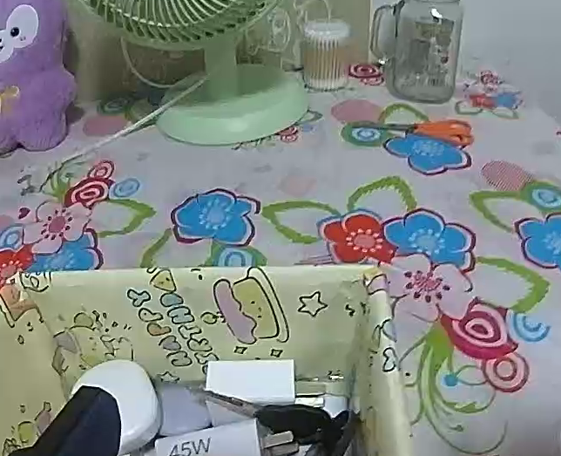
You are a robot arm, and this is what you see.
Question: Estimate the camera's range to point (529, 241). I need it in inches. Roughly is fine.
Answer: approx. 16in

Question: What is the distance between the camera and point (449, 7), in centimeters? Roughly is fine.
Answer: approx. 53cm

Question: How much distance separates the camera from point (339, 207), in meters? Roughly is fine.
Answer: approx. 0.45m

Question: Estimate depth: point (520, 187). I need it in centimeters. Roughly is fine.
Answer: approx. 46cm

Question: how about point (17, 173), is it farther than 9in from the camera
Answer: yes

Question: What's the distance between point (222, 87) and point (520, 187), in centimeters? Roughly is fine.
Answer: approx. 33cm

